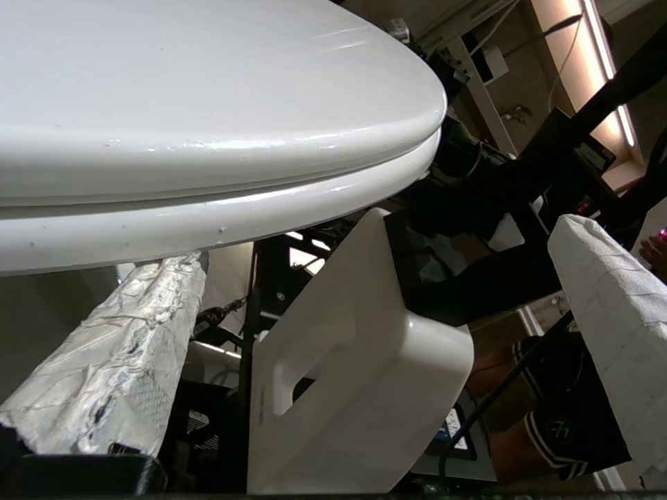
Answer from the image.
If I'm looking through this camera, how far away is the spot at pixel [266, 473]?
[1] 75.9 cm
[2] 36.7 cm
[3] 17.7 cm
[4] 8.6 cm
=> 2
How far apart, point to point, are the spot at pixel [37, 292] and the spot at pixel [266, 473]?
[1] 22.3 cm
[2] 46.1 cm
[3] 10.8 cm
[4] 5.2 cm
=> 1
What is the distance between the camera and the spot at pixel [272, 421]?
[1] 64.4 cm
[2] 23.4 cm
[3] 38.9 cm
=> 3
depth of the spot at pixel [438, 367]
[1] 14.9 cm
[2] 28.2 cm
=> 2
So how far away from us is the spot at pixel [37, 292] in this picture?
[1] 18.1 cm
[2] 30.2 cm
=> 2
is the spot at pixel [522, 78] more distant from the lens than the spot at pixel [60, 319]
[1] Yes
[2] No
=> 1
depth from camera for the spot at pixel [578, 91]
[1] 170.4 cm
[2] 114.9 cm
=> 1
what is distance between the spot at pixel [578, 91] and the spot at pixel [438, 367]
[1] 180.5 cm
[2] 321.4 cm
[3] 572.2 cm
=> 1
